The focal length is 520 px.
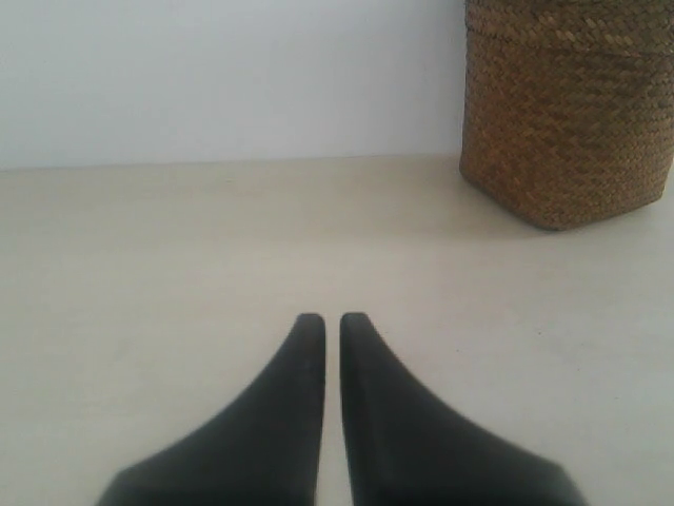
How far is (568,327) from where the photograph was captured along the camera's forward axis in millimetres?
406

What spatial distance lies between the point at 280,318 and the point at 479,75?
29.7cm

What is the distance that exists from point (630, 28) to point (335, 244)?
0.989 ft

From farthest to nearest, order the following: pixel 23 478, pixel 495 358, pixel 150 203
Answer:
pixel 150 203 → pixel 495 358 → pixel 23 478

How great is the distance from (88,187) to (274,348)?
378 mm

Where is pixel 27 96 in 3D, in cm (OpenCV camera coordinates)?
(-37.0, -16.0, 63.2)

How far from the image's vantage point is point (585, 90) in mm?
428

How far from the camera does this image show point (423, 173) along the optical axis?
2.134ft

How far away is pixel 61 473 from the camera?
30.5cm

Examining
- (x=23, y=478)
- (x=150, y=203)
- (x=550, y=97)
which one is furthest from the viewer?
(x=150, y=203)

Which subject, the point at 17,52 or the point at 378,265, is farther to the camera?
the point at 17,52

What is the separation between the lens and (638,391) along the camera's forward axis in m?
0.351

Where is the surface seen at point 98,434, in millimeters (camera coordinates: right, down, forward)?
(-148, 129, 328)

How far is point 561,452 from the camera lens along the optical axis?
313 mm

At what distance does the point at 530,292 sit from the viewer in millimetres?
444

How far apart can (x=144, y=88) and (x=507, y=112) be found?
1.381 feet

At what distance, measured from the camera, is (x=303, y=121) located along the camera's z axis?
0.662 meters

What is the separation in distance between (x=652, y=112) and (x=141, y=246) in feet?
1.574

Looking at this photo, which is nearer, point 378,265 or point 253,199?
point 378,265

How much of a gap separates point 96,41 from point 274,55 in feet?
0.664

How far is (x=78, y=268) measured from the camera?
1.590ft

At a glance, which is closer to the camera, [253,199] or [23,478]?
[23,478]

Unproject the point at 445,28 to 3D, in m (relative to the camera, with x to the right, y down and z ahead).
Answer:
(0.128, -0.232, 0.604)
